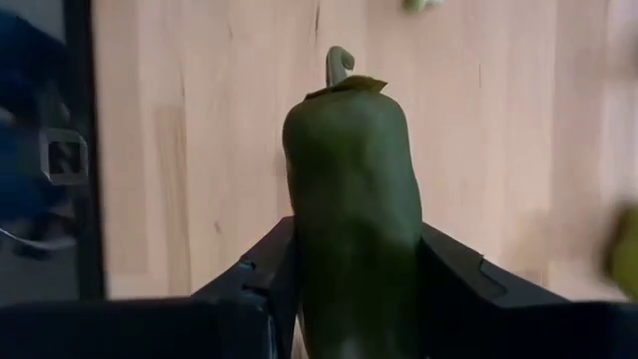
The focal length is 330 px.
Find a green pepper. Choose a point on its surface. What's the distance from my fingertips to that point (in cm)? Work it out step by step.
Where the fingertips would meet: pixel (349, 234), depth: about 10.9 cm
Green pepper: pixel (353, 188), depth: about 8.4 cm
Forward = object depth - fingertip depth = 8.4 - 10.9 = -2.5 cm
Right of the fingertips: about -0.1 cm
Down from the fingertips: about -1.6 cm
Distance = sqrt(forward^2 + right^2 + down^2) = sqrt((-2.5)^2 + (-0.1)^2 + (-1.6)^2) = 3.0 cm
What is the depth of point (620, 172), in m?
0.329
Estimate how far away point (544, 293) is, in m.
0.062
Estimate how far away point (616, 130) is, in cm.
32.7
